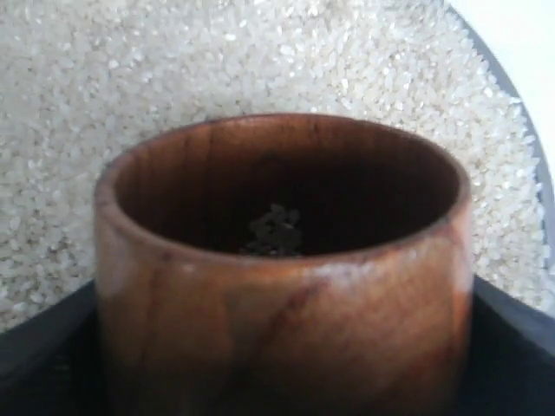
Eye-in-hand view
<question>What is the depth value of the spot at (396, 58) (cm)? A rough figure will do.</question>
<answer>About 17 cm.</answer>
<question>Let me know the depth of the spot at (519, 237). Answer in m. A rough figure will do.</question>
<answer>Its depth is about 0.16 m.</answer>
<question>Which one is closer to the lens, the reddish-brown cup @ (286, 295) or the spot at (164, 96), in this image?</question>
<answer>The reddish-brown cup @ (286, 295) is nearer.</answer>
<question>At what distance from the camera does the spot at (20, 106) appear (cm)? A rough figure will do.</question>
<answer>14 cm.</answer>
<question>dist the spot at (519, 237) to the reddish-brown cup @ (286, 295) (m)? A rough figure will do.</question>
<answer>Around 0.13 m, point to point.</answer>
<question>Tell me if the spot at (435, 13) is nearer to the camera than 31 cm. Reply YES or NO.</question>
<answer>YES.</answer>
